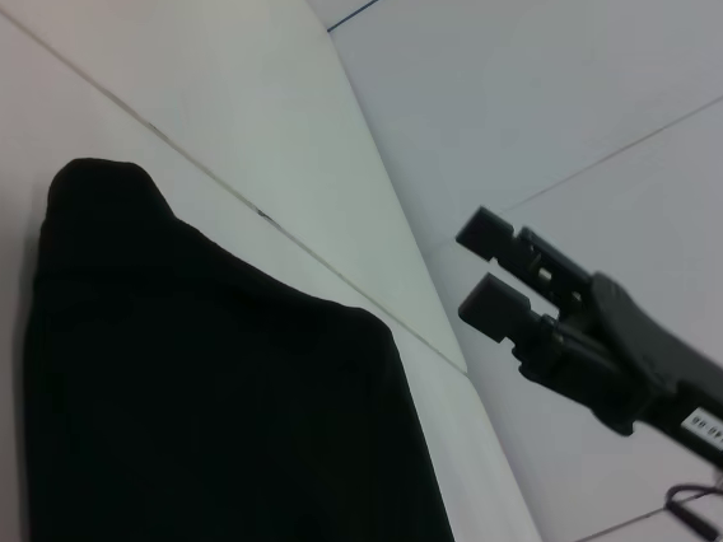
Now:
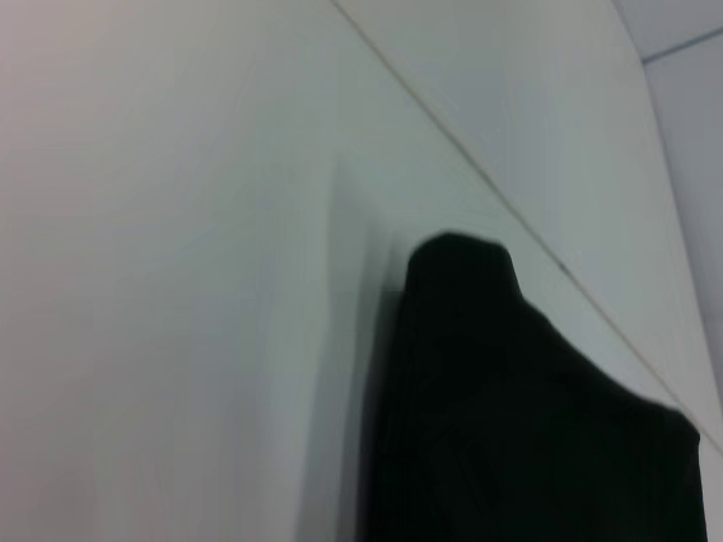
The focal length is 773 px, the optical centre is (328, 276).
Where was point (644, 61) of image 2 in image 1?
[329, 30]
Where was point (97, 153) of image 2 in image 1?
out of view
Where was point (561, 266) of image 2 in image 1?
[260, 213]
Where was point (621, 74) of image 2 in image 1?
[307, 42]
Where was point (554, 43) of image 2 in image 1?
[224, 9]
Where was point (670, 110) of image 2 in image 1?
[361, 73]
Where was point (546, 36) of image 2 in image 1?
[213, 2]
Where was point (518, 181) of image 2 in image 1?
[197, 134]
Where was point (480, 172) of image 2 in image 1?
[146, 125]
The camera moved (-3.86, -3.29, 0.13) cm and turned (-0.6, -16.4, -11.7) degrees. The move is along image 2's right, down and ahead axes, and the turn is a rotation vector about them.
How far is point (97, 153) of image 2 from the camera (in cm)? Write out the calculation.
Same point in image 1: out of view, so can't triangulate
Depth by eye ≈ 18.1 cm
